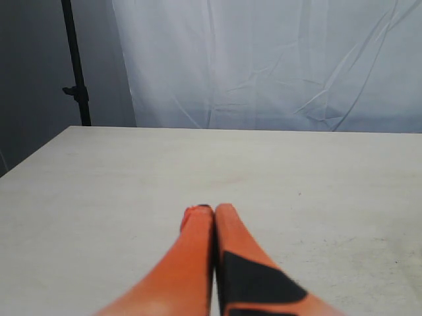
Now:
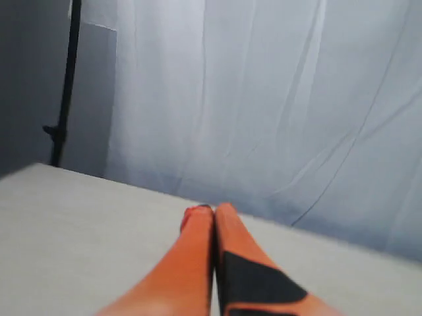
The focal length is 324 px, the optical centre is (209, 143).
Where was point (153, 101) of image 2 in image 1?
[161, 35]
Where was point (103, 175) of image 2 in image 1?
[133, 124]
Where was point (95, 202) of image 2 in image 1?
[130, 149]
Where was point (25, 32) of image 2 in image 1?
out of view
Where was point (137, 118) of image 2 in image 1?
[150, 58]
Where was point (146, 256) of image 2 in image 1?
[189, 188]
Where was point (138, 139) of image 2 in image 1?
[156, 80]
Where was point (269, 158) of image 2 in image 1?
[296, 67]
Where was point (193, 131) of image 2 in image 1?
[210, 58]
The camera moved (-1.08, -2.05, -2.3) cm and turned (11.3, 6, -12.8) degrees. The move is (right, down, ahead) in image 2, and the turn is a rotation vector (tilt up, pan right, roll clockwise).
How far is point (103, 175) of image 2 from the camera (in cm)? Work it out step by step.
In image 1: (133, 124)
Lens distortion: small
Corrected for the turn = (133, 124) rotated by (-11.3, -6, 12.8) degrees = (95, 167)
Shift in x = 95 - 103 = -8 px, too small to triangulate
Depth: about 80.8 cm
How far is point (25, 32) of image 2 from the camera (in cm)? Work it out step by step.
In image 1: out of view, so can't triangulate
Depth: about 72.1 cm
